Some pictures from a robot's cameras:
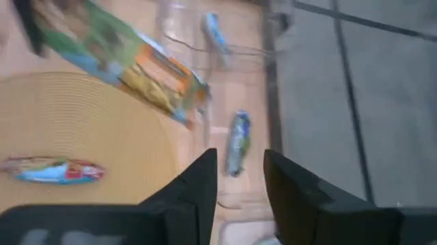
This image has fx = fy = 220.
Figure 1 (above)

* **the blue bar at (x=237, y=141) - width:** 0.041 m.
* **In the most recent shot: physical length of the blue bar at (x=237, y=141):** 0.126 m.
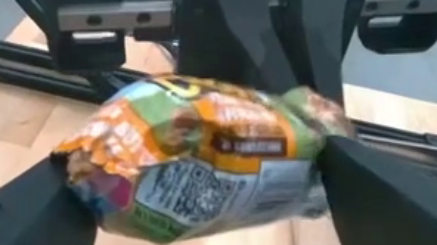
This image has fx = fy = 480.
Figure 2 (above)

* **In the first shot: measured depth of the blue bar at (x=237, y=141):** 0.402 m.
